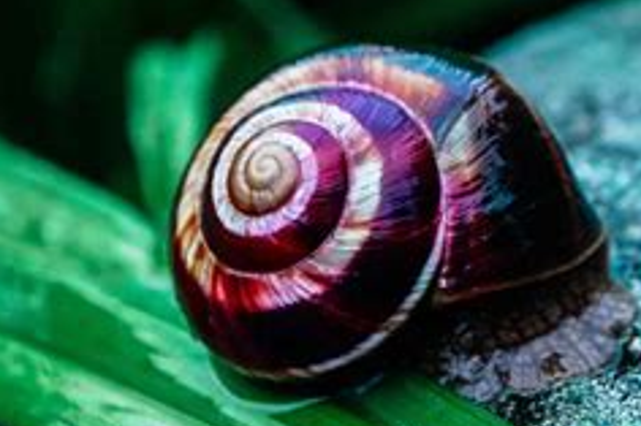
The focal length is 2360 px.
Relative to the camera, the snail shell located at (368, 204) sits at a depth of 7 inches.
